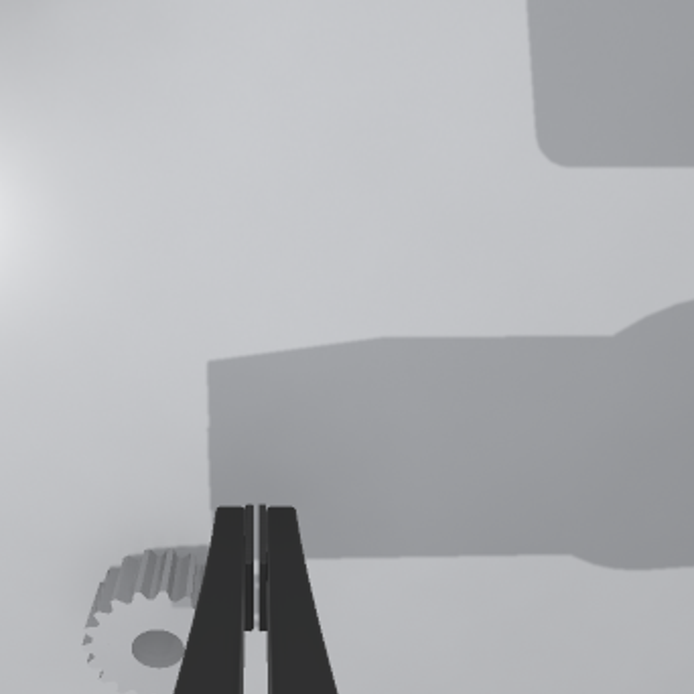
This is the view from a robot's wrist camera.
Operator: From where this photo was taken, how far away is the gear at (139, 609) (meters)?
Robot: Roughly 0.12 m from the viewpoint.
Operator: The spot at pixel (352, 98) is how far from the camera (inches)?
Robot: Roughly 4 in.
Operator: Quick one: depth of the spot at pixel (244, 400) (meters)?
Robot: Roughly 0.13 m from the viewpoint.
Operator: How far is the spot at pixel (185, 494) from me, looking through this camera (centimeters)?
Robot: 13 cm from the camera.
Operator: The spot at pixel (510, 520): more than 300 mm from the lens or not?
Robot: no
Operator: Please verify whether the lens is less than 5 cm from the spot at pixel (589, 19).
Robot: no
